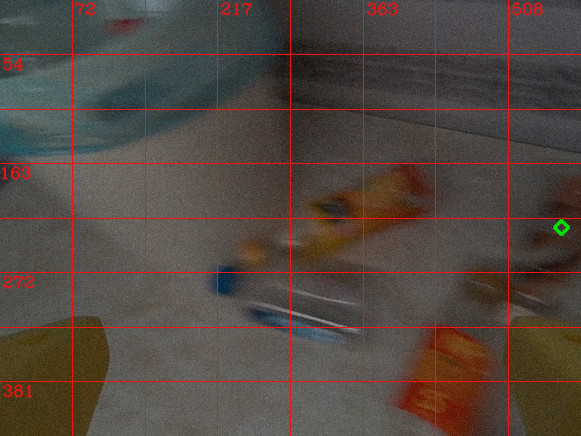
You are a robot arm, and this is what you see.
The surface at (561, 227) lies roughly 14.8 inches from the fingertips.
